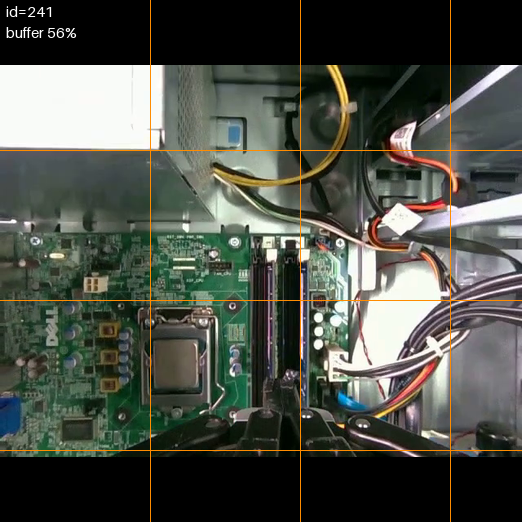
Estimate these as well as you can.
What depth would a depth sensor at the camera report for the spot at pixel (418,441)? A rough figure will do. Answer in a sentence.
Along the camera's viewing axis, the spot at pixel (418,441) is 3 in out.
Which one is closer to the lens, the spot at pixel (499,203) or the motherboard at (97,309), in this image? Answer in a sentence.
Of the spot at pixel (499,203) and the motherboard at (97,309), the one in front from the camera's view is the spot at pixel (499,203).
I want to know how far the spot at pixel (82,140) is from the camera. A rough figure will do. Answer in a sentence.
The distance between the lens and the spot at pixel (82,140) is 3 in.
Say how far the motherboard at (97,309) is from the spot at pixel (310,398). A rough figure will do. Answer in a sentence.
The actual distance between the motherboard at (97,309) and the spot at pixel (310,398) is close to 6 in.
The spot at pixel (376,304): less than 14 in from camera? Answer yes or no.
Yes.
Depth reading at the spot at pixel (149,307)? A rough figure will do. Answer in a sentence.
The spot at pixel (149,307) is at a depth of 9 in.
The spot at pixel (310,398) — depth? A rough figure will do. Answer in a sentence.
The spot at pixel (310,398) is at a depth of 9 in.
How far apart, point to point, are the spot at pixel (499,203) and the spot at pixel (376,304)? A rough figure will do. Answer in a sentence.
The distance from the spot at pixel (499,203) to the spot at pixel (376,304) is 6 in.
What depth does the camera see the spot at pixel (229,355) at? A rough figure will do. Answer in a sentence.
Relative to the camera, the spot at pixel (229,355) sits at a depth of 9 in.
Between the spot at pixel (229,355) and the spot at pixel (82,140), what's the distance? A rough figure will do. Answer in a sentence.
Taking depth into account, the spot at pixel (229,355) and the spot at pixel (82,140) are 7 in apart.
